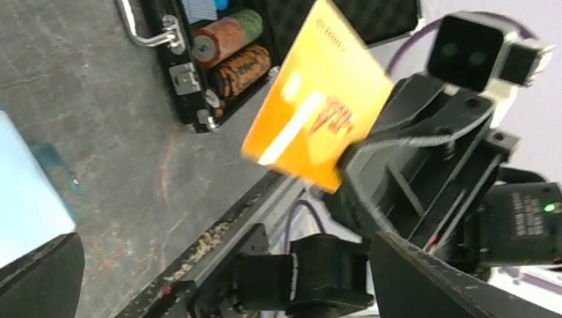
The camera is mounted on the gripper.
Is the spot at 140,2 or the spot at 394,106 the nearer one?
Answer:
the spot at 394,106
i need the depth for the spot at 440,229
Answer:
27.6 cm
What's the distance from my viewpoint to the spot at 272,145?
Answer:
17.6 cm
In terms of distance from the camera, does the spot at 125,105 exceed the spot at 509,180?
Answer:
yes
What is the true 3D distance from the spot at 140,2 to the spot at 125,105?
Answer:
10.2 cm
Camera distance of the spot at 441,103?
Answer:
29.7 cm
